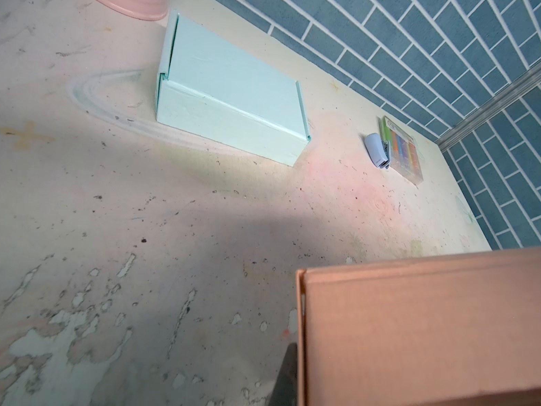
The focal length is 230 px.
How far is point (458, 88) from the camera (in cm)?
64.6
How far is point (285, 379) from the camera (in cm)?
7.4
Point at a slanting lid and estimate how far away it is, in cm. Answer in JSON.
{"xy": [216, 69], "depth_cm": 23.0}
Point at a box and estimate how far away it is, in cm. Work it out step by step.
Position in the image: (225, 98)
Opposite edges: (159, 64), (304, 112)
Apparent size = √((304 − 159)² + (112 − 64)²) = 153 px
Physical size ≈ 15.3 cm
Depth = focal length × physical size / apparent size = 230 × 15.3 / 153 = 23.0 cm
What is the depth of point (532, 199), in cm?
61.2
